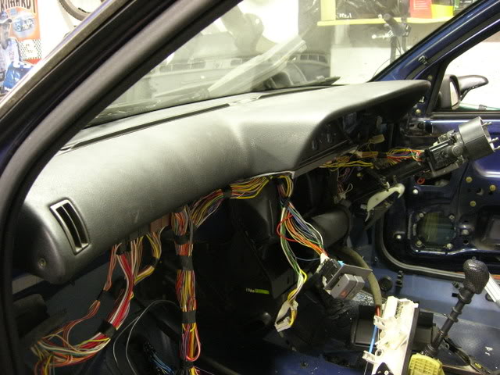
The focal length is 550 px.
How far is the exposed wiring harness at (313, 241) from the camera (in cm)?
125.0
